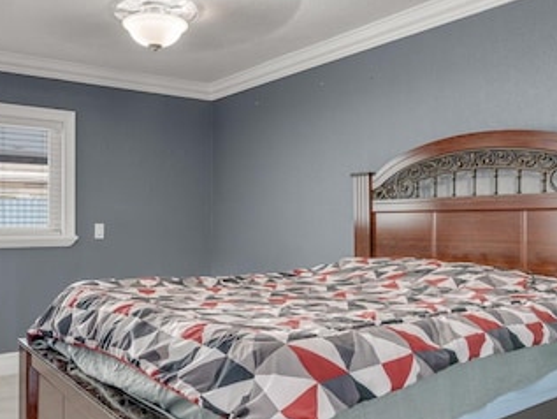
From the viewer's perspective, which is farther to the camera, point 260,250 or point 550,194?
point 260,250

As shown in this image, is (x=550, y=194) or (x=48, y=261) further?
(x=48, y=261)

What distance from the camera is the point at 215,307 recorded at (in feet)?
6.63

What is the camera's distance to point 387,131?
3731mm

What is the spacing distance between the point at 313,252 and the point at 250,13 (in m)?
1.70

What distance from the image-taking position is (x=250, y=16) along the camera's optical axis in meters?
3.42

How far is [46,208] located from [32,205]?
11 cm

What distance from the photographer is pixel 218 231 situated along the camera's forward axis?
507 cm

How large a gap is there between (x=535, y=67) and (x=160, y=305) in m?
2.25

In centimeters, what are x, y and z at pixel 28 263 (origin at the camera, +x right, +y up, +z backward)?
(-187, -40, -411)

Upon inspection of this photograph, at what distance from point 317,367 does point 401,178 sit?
228 centimetres

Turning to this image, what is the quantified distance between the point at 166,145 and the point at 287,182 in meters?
1.18

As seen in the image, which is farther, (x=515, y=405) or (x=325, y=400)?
(x=515, y=405)

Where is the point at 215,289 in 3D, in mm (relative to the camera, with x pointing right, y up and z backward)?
(-288, -356, -2540)

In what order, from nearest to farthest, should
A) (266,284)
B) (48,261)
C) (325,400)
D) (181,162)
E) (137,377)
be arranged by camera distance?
(325,400)
(137,377)
(266,284)
(48,261)
(181,162)

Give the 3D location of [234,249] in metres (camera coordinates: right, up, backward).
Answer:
(-0.39, -0.34, -4.88)

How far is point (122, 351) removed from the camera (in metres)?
1.68

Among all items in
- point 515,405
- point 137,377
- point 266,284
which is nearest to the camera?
point 137,377

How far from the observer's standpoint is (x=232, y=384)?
4.36 feet

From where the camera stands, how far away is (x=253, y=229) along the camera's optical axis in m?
4.68

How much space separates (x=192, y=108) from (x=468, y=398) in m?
3.85

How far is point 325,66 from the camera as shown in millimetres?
4134

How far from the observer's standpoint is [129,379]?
1689mm
